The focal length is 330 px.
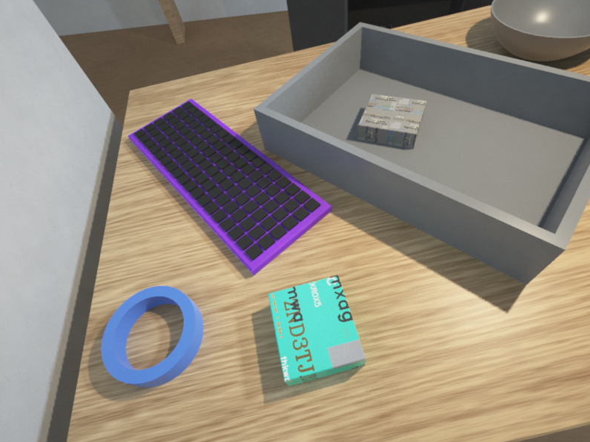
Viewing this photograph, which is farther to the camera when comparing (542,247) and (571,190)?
(571,190)

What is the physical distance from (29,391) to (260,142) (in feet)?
1.388

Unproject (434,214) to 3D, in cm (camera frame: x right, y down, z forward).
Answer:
(15.2, -0.7, 35.7)

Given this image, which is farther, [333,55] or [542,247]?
[333,55]

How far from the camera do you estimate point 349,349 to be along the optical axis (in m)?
0.300

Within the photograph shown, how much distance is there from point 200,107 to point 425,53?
0.376 meters

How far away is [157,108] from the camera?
613 millimetres

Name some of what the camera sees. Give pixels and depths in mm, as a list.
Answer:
- box (314,331): 313 mm
- bowl (544,23): 577 mm

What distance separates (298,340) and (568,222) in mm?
268

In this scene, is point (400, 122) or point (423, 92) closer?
point (400, 122)

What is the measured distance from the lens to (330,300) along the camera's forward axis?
0.328m

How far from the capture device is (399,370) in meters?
0.311

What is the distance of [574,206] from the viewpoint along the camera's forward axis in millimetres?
301

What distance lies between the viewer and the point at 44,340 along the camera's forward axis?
39.5 centimetres

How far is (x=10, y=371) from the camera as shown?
345mm

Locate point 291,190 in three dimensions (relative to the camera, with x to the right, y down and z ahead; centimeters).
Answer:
(-0.5, -4.1, 43.4)

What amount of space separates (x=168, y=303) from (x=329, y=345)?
198 mm

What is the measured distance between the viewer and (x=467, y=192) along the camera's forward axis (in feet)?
1.349
